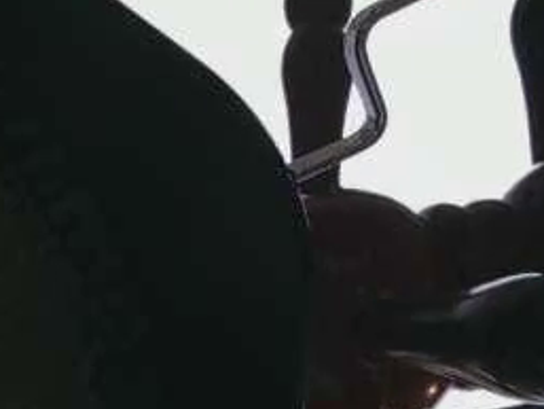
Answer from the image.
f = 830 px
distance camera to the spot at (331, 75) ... 33.6 cm
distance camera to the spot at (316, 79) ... 33.4 cm
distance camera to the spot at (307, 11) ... 34.7 cm
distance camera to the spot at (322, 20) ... 34.8 cm
